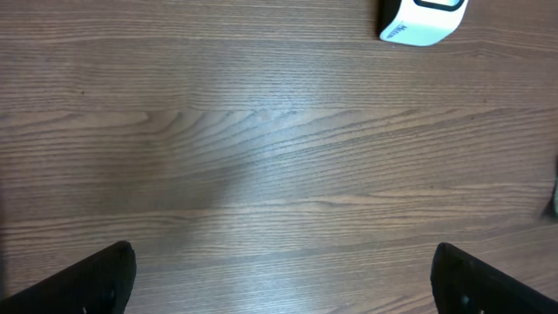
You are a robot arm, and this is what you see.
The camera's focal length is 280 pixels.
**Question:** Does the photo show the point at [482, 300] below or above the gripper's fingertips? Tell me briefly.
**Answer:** In the photo, the point at [482, 300] is below the gripper's fingertips.

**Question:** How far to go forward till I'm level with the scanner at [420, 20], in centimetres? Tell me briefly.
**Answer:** 31.4 centimeters ahead.

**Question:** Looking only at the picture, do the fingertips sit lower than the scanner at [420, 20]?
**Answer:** Yes.

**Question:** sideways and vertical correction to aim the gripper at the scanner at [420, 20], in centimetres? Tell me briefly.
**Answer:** Adjust 17.3 centimeters right and 7.2 centimeters up.

